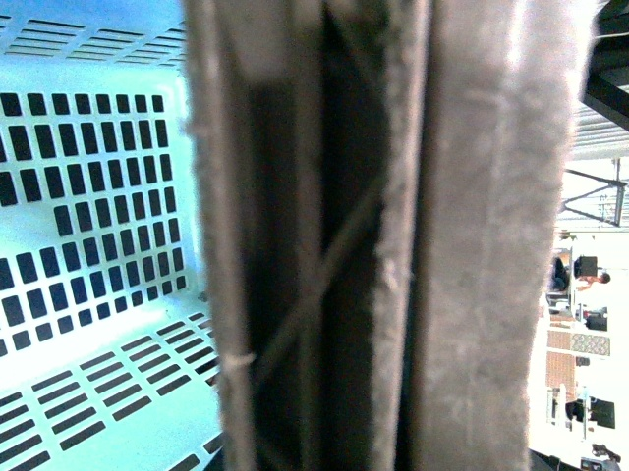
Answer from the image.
Find which of the point at (53, 288) and the point at (74, 437) lies farther from the camera.
A: the point at (53, 288) B: the point at (74, 437)
=> A
What is the distance between the camera and the point at (45, 168)?
A: 10.1 in B: 15.8 in
=> A
Next, the distance between the point at (74, 437) and the point at (109, 413).
A: 0.9 in B: 0.3 in C: 0.5 in
=> A
